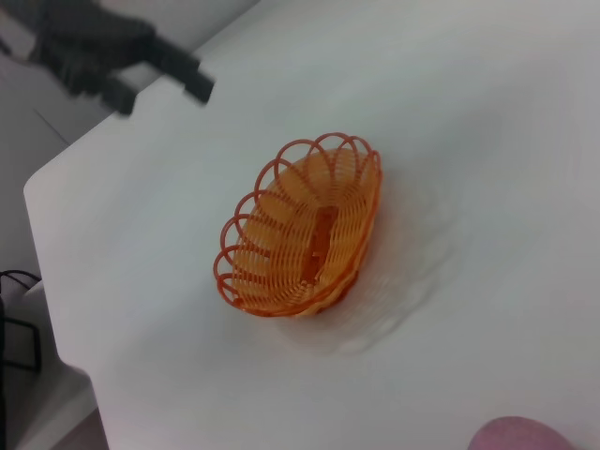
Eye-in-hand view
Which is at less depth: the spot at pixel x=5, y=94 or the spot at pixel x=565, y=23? spot at pixel x=565, y=23
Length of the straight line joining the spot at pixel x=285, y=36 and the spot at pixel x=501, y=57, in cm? 31.4
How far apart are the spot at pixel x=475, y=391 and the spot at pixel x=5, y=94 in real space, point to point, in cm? 92.3
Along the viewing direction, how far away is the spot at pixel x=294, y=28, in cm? 73.8
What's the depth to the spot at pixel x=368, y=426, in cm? 36.4
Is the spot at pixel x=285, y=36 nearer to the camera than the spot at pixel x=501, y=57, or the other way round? spot at pixel x=501, y=57
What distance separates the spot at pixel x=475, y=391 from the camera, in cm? 34.8
